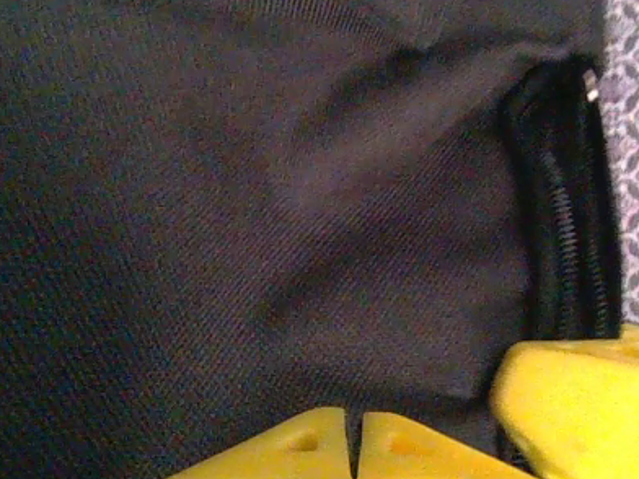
The range from the camera to the point at (222, 369) is 16.5 centimetres.
The range from the camera to the point at (414, 457) is 7.7 centimetres.
The range from the camera to the point at (616, 4) is 61.9 centimetres.
The range from the camera to the point at (551, 471) is 12.7 centimetres.
The range from the camera to the point at (168, 261) is 16.3 centimetres.
The range from the camera to the point at (607, 338) is 15.2 centimetres.
From the lens, the point at (413, 432) is about 8.4 centimetres away.
